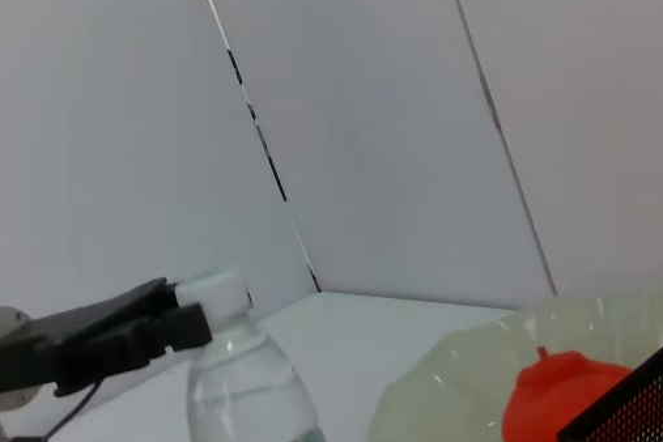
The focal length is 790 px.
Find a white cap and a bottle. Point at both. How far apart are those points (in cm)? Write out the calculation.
White cap: at (222, 294), depth ≈ 33.5 cm
Bottle: at (255, 434), depth ≈ 32.4 cm
Offset across the image ≈ 5.7 cm
Depth offset = 33.5 − 32.4 = 1.1 cm
Straight-line distance = √(offset across the image² + depth offset²) = √(5.7² + 1.1²) = 5.8 cm
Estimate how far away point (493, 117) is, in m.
0.665
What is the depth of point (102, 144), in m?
0.922
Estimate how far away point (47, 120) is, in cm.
89.4
